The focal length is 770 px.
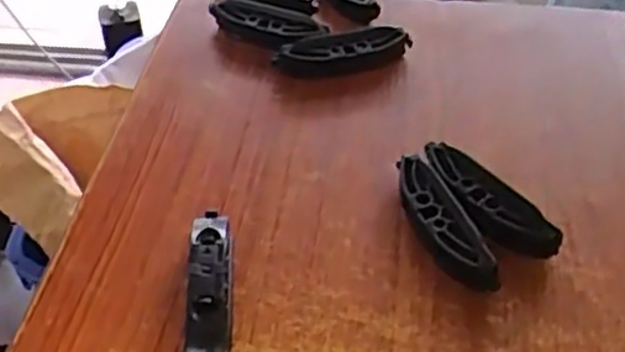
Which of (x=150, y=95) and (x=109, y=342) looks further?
(x=150, y=95)

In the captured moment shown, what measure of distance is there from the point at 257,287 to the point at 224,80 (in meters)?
0.15

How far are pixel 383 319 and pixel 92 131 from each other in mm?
526

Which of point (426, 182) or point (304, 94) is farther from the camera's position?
point (304, 94)

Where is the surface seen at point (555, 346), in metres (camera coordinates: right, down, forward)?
(0.098, 0.069, 0.316)

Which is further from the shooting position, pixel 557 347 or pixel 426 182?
pixel 426 182

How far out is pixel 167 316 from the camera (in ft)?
1.08

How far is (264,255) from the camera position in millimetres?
350

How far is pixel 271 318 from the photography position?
326 millimetres

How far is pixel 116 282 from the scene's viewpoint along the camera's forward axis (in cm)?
34.2

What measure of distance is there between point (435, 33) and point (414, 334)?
21.1cm

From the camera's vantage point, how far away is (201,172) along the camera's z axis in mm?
381

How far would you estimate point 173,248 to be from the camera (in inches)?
13.91

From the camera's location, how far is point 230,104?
42.0 centimetres

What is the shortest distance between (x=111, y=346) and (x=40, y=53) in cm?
117.5

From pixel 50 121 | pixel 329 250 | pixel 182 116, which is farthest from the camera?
pixel 50 121

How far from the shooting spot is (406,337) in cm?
32.0

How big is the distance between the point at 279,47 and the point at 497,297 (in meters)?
0.19

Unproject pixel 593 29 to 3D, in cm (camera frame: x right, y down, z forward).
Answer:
(16.7, -8.7, 46.2)

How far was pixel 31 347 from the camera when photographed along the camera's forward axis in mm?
315

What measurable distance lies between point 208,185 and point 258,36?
5.04 inches

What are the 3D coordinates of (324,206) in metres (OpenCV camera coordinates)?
(0.006, 0.015, 0.366)

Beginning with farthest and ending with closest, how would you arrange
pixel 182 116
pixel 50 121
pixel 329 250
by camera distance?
pixel 50 121 > pixel 182 116 > pixel 329 250
